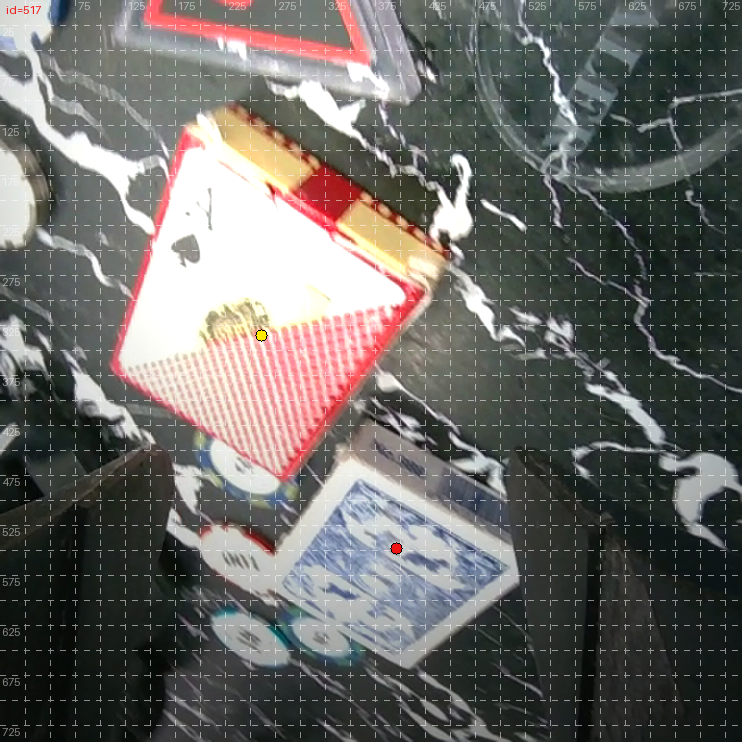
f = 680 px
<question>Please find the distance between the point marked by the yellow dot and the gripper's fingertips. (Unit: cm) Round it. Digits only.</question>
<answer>5</answer>
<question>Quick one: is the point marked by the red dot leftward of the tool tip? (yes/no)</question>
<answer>No.</answer>
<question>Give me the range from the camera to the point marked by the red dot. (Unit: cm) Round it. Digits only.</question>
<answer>22</answer>
